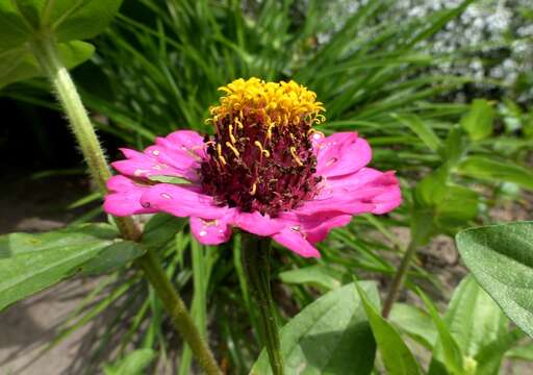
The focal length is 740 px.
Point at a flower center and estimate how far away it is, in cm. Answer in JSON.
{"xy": [262, 147], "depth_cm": 16.7}
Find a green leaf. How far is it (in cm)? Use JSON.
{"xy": [474, 318], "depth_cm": 18.6}
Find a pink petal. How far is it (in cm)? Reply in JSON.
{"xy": [356, 194], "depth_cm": 15.4}
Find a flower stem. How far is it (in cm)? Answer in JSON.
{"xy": [399, 279], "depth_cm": 23.1}
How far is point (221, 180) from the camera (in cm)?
16.3
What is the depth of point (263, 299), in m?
0.147
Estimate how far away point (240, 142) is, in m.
0.166
